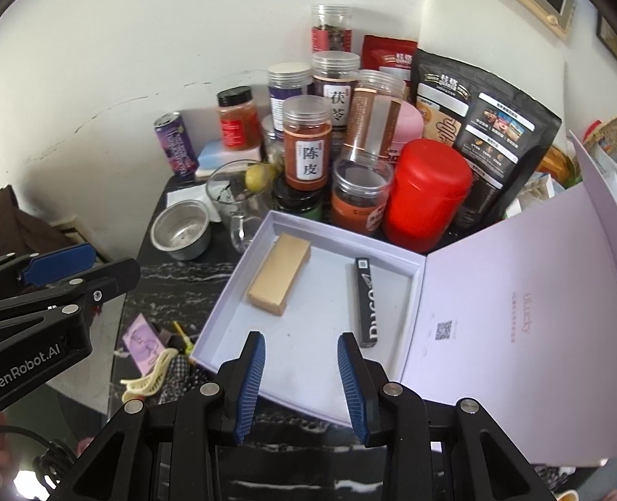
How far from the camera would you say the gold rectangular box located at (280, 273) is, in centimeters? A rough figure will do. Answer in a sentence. From where the picture was taken, the gold rectangular box located at (280, 273) is about 32cm away.
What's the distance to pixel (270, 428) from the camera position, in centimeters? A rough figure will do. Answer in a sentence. The camera sees pixel (270, 428) at a depth of 25cm.
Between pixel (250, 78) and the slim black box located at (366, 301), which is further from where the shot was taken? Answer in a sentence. For the slim black box located at (366, 301) versus pixel (250, 78), the deeper object is pixel (250, 78).
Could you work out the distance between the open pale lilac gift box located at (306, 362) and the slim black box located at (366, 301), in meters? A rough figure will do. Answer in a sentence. A straight line from the open pale lilac gift box located at (306, 362) to the slim black box located at (366, 301) would be 0.10m long.
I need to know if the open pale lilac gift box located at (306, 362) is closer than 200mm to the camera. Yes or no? No
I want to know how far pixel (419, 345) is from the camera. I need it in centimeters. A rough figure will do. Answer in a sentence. The range from the camera to pixel (419, 345) is 24cm.
